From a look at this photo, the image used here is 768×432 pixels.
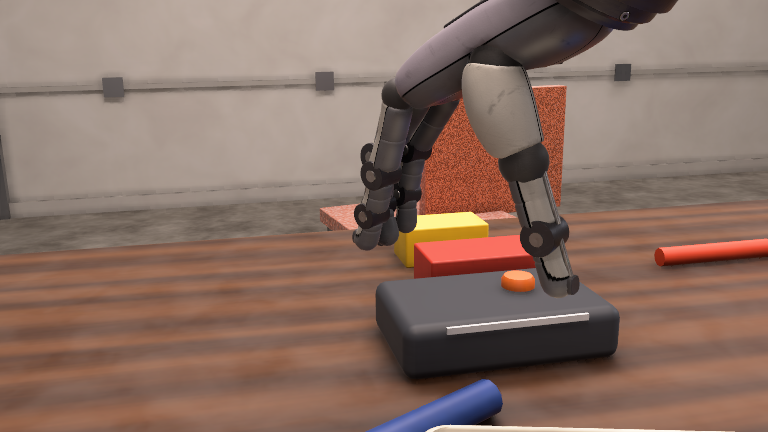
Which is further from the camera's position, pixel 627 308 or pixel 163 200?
pixel 163 200

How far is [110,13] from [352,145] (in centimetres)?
143.5

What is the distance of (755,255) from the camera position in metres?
0.647

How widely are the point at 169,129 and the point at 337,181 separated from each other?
0.963 metres

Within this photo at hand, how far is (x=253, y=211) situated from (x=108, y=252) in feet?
10.759

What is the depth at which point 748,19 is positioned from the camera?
4.553 meters

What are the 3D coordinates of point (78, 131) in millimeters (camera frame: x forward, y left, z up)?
(3853, 1596, 441)

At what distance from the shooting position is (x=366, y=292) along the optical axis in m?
0.582

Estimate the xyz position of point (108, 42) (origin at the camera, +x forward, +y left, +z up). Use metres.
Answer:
(3.778, 1.411, 0.889)

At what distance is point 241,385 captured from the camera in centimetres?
43.6

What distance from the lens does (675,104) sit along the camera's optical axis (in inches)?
180.62

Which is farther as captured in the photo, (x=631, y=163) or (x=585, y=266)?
(x=631, y=163)

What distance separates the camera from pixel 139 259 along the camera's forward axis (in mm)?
668

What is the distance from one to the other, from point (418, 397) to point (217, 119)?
374.4 centimetres

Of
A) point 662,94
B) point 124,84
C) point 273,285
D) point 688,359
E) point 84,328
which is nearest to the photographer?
point 688,359

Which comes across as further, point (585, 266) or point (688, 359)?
point (585, 266)

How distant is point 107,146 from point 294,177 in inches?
39.56

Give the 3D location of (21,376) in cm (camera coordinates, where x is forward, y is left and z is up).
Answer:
(45.0, 22.1, -9.8)

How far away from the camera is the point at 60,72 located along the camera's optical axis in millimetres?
3763

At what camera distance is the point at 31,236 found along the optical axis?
3.525 meters

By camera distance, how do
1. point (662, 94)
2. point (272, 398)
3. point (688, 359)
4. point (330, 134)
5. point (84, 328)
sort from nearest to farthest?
point (272, 398) → point (688, 359) → point (84, 328) → point (330, 134) → point (662, 94)

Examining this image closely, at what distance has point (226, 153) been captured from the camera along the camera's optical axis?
405.1 cm

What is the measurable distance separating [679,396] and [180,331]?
324 millimetres
